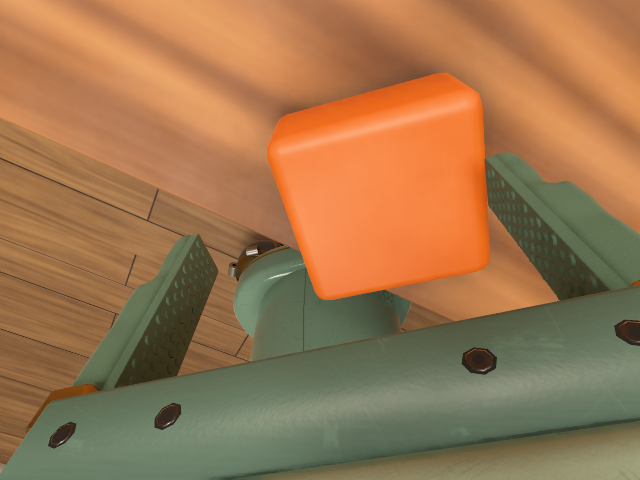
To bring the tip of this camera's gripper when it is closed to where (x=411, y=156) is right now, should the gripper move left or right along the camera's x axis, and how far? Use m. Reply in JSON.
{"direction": "right", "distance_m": 0.030}

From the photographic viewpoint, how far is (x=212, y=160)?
0.214 metres

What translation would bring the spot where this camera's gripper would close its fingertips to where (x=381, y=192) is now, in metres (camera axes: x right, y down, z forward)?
(0.019, -0.012, 0.015)

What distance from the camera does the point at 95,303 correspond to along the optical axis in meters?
1.335

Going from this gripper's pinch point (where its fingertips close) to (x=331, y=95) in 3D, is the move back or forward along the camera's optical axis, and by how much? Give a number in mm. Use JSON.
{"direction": "forward", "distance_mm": 42}

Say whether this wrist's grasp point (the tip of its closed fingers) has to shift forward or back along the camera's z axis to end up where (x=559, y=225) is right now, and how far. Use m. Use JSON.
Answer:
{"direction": "back", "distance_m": 0.057}

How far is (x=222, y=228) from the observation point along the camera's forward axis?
1.168 m

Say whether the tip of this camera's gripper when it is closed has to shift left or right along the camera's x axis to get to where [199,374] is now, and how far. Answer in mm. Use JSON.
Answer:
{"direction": "left", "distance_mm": 29}

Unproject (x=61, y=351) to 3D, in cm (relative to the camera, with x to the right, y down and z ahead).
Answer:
(-97.0, 41.8, 146.5)

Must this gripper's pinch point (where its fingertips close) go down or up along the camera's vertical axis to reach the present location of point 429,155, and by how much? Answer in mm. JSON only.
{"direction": "up", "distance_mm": 26}

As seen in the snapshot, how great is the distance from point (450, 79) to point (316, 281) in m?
0.110

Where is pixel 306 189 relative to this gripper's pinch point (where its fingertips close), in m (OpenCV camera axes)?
(-0.013, -0.014, 0.015)

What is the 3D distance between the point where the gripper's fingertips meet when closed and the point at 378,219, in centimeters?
2.9

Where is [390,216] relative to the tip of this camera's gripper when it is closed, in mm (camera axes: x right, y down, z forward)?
(24, -2, 21)

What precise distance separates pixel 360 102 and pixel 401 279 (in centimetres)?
8.6

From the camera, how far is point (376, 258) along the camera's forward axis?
18.6cm

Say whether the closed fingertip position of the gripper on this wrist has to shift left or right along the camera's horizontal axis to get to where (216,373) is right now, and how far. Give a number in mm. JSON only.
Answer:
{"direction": "left", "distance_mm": 26}

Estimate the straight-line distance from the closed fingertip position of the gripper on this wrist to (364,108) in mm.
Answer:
49

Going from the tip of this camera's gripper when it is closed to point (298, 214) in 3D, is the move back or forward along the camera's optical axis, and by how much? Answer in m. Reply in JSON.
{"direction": "forward", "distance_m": 0.022}

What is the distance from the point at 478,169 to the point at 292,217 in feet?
0.268
